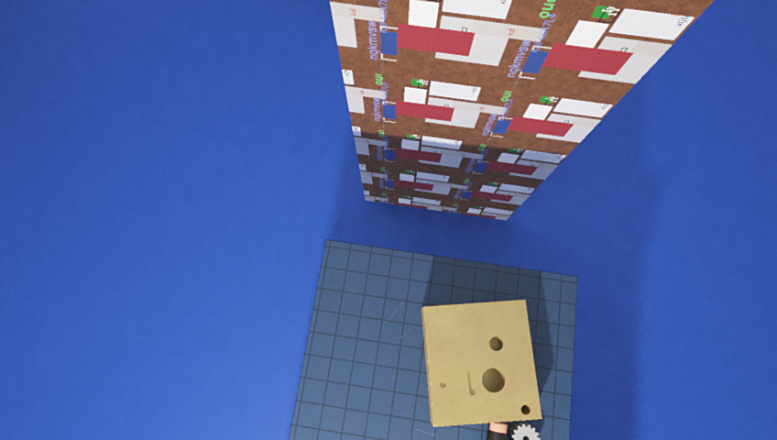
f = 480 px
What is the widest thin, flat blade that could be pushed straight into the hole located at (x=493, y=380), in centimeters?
4.2
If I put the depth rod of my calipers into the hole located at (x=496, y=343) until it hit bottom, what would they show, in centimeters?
3.8
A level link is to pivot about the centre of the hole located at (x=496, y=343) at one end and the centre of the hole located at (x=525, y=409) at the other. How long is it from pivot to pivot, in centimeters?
12.1
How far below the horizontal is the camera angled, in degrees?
76
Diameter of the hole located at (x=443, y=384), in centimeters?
1.2
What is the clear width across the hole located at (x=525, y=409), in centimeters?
1.7
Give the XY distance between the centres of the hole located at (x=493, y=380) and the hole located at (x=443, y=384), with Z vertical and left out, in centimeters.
9.1
